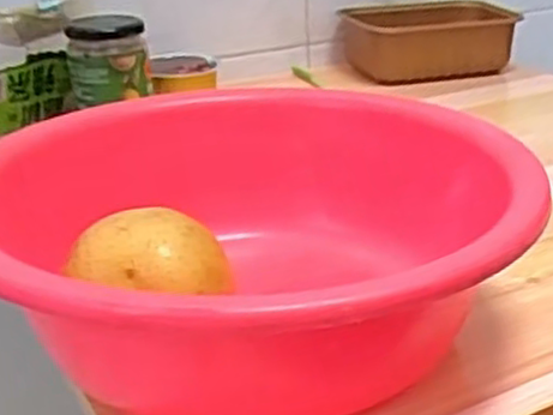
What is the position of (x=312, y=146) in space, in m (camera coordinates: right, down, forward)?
(0.023, -0.038, 0.526)

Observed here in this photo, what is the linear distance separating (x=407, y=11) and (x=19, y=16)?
424 mm

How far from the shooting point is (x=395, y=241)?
49.0 cm

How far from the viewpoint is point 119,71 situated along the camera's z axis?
726 millimetres

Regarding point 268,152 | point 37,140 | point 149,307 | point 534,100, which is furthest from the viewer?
point 534,100

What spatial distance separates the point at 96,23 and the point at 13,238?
352 millimetres

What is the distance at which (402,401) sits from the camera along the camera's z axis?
1.216ft

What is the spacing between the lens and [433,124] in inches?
18.80

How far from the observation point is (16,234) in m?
0.43

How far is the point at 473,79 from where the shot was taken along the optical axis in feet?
2.91

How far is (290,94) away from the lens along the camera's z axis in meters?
0.53

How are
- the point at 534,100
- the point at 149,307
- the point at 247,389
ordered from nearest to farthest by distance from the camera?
the point at 149,307 < the point at 247,389 < the point at 534,100

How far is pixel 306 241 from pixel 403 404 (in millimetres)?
166

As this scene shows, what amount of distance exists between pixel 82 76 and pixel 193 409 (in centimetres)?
44.1

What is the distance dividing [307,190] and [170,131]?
0.297 ft

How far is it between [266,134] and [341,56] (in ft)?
1.50

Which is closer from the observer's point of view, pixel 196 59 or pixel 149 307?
pixel 149 307

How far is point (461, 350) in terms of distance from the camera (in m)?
0.41

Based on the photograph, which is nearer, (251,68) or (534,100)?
(534,100)

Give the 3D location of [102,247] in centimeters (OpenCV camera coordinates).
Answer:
(-7.6, 1.8, 37.4)

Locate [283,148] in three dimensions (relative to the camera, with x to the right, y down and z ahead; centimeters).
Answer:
(0.5, -3.7, 52.8)

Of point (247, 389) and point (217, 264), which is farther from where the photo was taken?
point (217, 264)

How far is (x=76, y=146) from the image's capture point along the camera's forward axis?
480mm
